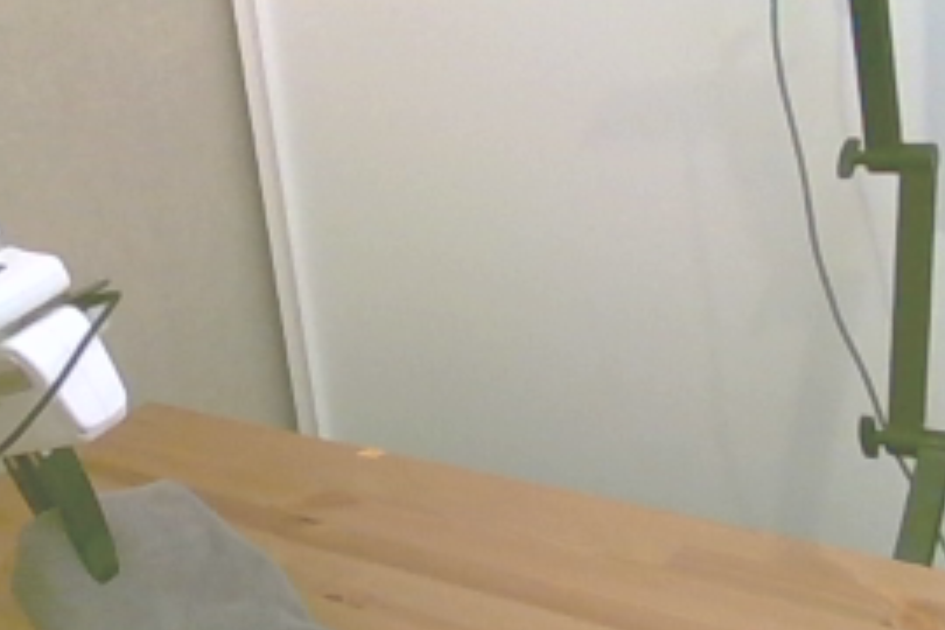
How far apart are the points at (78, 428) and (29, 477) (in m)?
0.104
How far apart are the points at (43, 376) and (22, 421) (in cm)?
6.3
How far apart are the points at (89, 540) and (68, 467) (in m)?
0.050
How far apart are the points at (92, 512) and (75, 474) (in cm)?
2.9
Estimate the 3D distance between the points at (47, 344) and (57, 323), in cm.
1.6
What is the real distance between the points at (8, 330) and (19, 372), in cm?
3.3
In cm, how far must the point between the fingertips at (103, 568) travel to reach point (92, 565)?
1.7
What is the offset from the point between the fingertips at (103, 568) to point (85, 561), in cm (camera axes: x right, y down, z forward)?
-0.9, -0.7, -1.3
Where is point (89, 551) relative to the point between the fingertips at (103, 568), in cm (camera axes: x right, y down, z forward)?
-0.6, -1.5, -1.7
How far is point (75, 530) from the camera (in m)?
0.863
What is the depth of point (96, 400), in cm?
79.0
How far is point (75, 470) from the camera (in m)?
0.862
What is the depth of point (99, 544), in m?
0.874
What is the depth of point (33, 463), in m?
0.859
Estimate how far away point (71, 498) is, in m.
0.860
